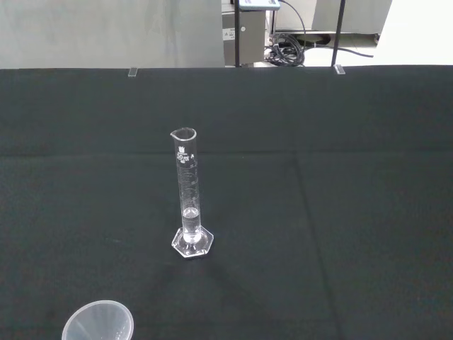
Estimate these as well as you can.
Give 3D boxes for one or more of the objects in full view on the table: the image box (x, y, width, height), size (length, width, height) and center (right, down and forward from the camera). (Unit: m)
glass graduated cylinder: [177, 152, 24, 92]; [0.026, 0.010, 0.167]; [-0.048, 0.051, 0.579] m

